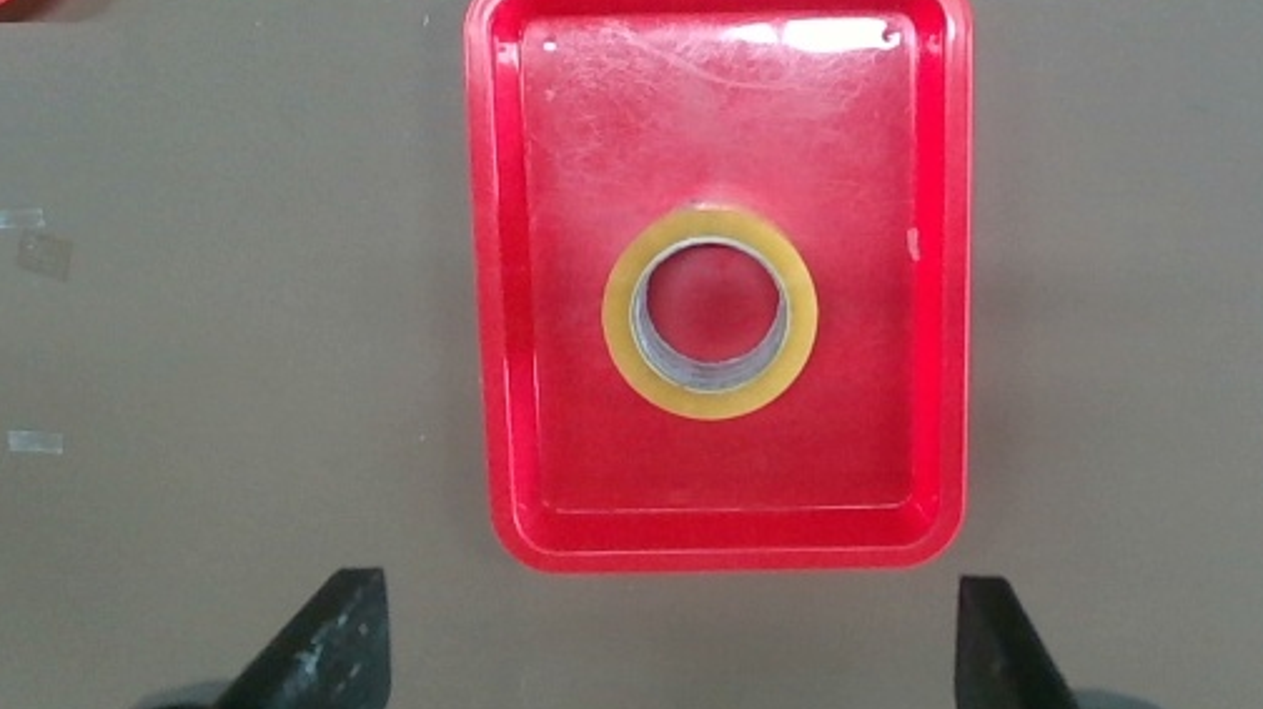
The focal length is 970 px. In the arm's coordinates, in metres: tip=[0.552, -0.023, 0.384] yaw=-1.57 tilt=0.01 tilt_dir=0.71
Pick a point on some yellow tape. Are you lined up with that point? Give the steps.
Yellow tape: at (710, 311)
Spot straight below the gripper: (725, 279)
Offset right in the picture ~ -0.009 m
Offset up in the picture ~ -0.018 m
Picture right, in the arm's axes = (cos(yaw), sin(yaw)) = (cos(-1.57), sin(-1.57)) = (0.001, -1.000)
Picture up, in the arm's axes = (-sin(yaw), cos(yaw)) = (1.000, 0.001)
Move = offset right * picture right + offset up * picture up = -0.009 * (0.001, -1.000) + (-0.018) * (1.000, 0.001) = (-0.018, 0.009) m
New position = tip + move = (0.552, -0.023) + (-0.018, 0.009) = (0.534, -0.014) m
Distance to move = sqrt((-0.018)**2 + 0.009**2) = 0.02012 m
Lined up (within 0.02 m)? 0.02012 >= 0.02, so no
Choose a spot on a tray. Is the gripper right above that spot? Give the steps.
Tray: at (514, 271)
Spot straight below the gripper: (725, 279)
Offset right in the picture ~ -0.115 m
Offset up in the picture ~ 0.008 m
Picture right, in the arm's axes = (cos(yaw), sin(yaw)) = (cos(-1.57), sin(-1.57)) = (0.001, -1.000)
Picture up, in the arm's axes = (-sin(yaw), cos(yaw)) = (1.000, 0.001)
Move = offset right * picture right + offset up * picture up = -0.115 * (0.001, -1.000) + 0.008 * (1.000, 0.001) = (0.008, 0.115) m
New position = tip + move = (0.552, -0.023) + (0.008, 0.115) = (0.560, 0.092) m
Distance to move = sqrt(0.008**2 + 0.115**2) = 0.115 m
Lined up (within 0.02 m)? 0.115 >= 0.02, so no
